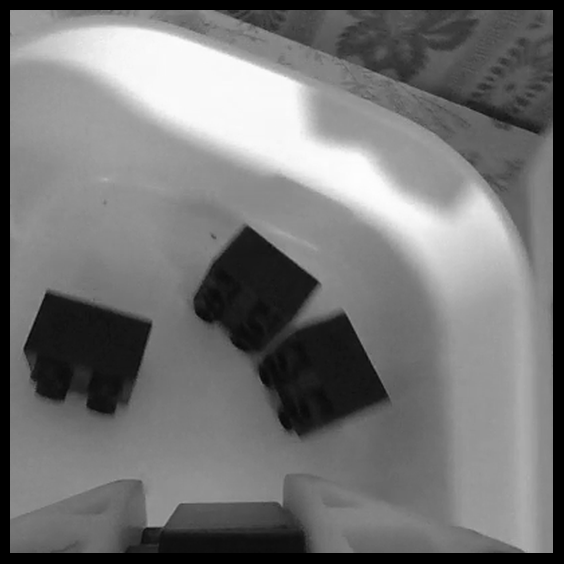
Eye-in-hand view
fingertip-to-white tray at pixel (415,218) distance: 125 mm
